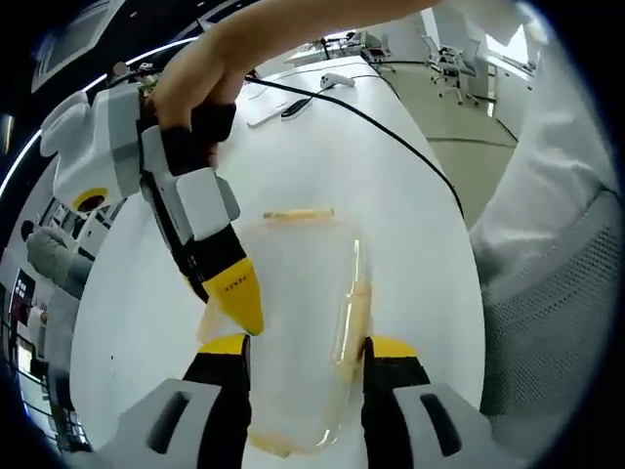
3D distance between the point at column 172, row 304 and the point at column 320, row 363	24.8cm
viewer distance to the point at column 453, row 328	14.5cm
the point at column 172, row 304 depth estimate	26.5cm
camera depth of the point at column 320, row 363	16.9cm
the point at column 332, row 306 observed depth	19.8cm
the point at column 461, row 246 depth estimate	18.2cm
